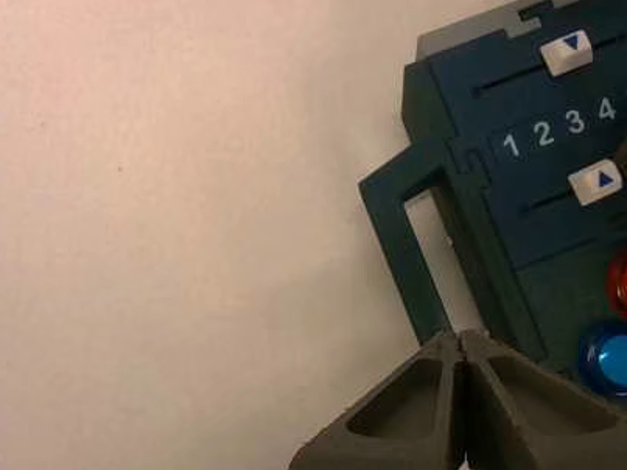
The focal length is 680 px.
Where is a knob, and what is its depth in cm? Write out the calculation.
Location: (595, 182)
Edges: (572, 193), (619, 171)
Span in the image = √((619 - 572)² + (193 - 171)²) = 52 px
Physical span ≈ 2.1 cm
Distance = focal length · physical span / span in the image = 680 · 2.1 / 52 = 27.5 cm
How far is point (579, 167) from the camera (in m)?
0.292
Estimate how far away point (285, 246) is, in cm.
37.1
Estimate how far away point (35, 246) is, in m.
0.365
